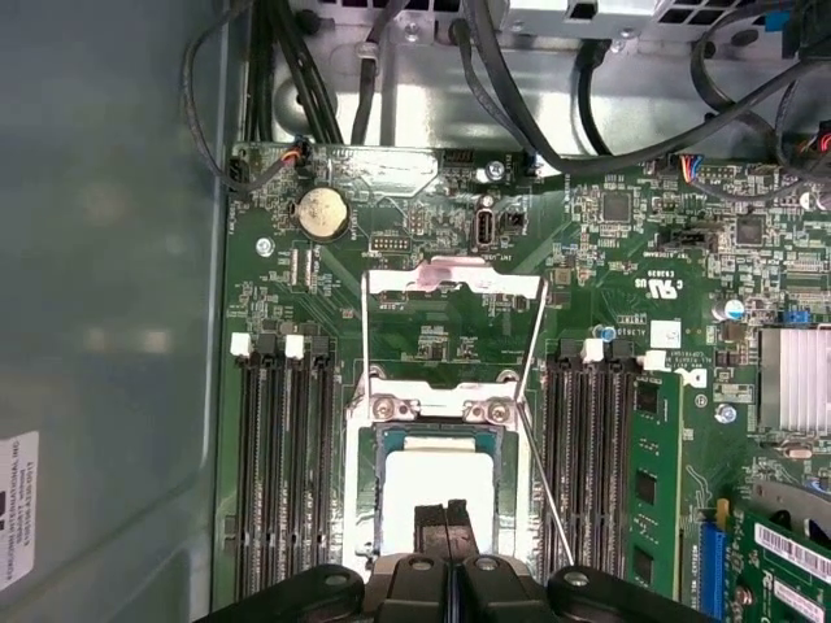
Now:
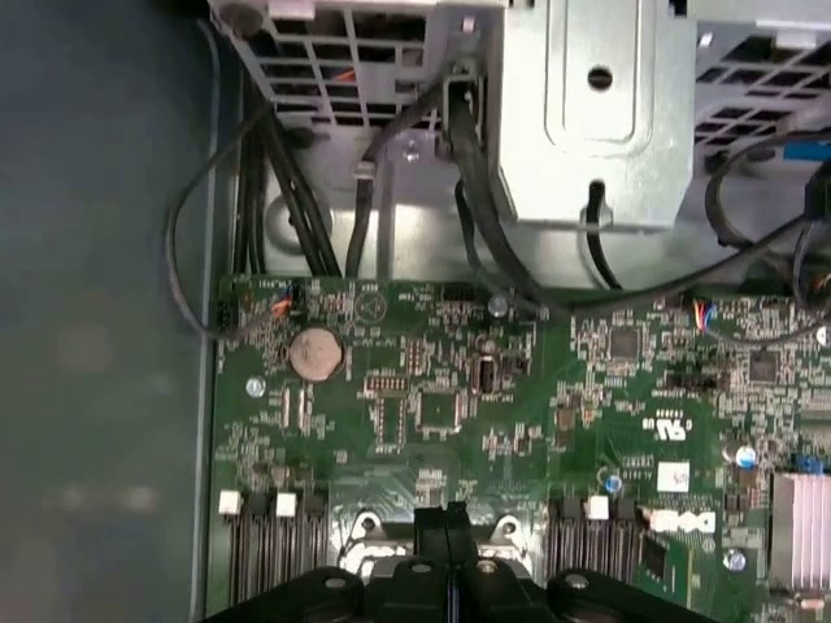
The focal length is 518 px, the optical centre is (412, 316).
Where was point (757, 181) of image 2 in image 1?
[740, 62]
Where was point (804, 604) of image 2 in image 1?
[792, 455]
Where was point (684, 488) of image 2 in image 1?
[676, 345]
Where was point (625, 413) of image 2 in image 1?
[618, 272]
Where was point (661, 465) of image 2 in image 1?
[654, 323]
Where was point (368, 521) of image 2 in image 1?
[373, 375]
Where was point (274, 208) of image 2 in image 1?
[282, 90]
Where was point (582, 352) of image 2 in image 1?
[576, 214]
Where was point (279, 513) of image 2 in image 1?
[288, 355]
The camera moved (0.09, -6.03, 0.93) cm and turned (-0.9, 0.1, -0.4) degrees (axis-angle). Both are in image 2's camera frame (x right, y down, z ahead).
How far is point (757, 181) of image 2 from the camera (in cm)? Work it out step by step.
Same point in image 1: (740, 62)
Lens distortion: small
Corrected for the turn = (740, 62) rotated by (0.9, -0.1, 0.4) degrees = (743, 54)
Disparity in y = 54 - 181 = -127 px
Pixels from centre = 54 - 316 = -262 px
Depth = (focal length * move down - pixels from centre * move ahead) / disparity = (518 * (-6.03) - (-262) * 0.93) / (-127) = (-3123.54 - (-243.66)) / (-127) = -2879.88 / (-127) = 22.7 cm
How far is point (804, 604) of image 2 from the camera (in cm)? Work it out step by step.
Same point in image 1: (792, 455)
Lens distortion: small
Corrected for the turn = (792, 455) rotated by (0.9, -0.1, 0.4) degrees = (788, 449)
Disparity in y = 449 - 604 = -155 px
Pixels from centre = 449 - 316 = 133 px
Depth = (focal length * move down - pixels from centre * move ahead) / disparity = (518 * (-6.03) - 133 * 0.93) / (-155) = (-3123.54 - 123.69) / (-155) = -3247.23 / (-155) = 20.9 cm
